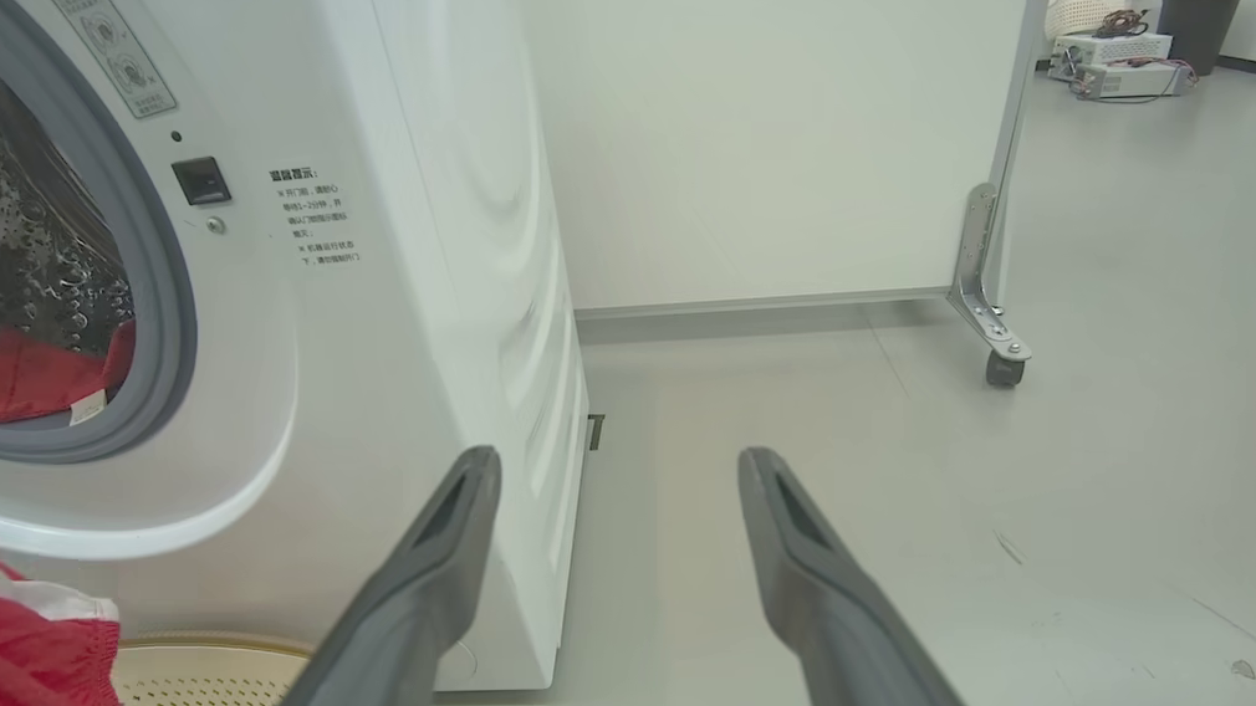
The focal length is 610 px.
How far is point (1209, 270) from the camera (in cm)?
99.0
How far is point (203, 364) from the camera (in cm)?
34.9
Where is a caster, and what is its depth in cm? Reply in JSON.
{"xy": [1007, 371], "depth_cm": 80.0}
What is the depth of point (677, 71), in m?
0.76
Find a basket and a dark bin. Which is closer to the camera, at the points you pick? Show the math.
Basket: pixel (1078, 10), depth: about 216.0 cm
Dark bin: pixel (1200, 8), depth: about 188.5 cm
Comparison: 188.5 < 216.0
Closer to the camera: dark bin
